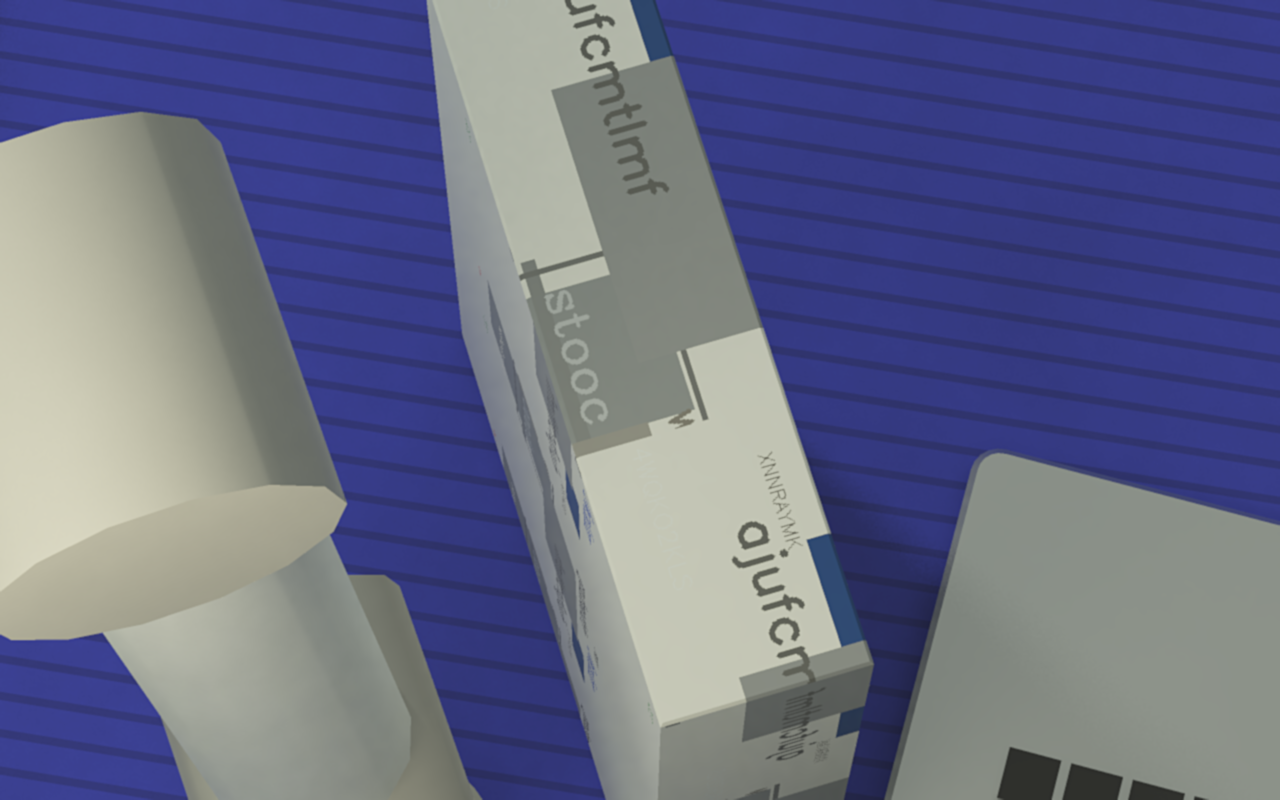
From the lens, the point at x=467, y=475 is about 1.41 m away.
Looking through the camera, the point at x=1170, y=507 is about 1.40 m away.
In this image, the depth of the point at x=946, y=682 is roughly 1.38 m.
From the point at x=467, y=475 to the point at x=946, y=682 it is 0.16 m.
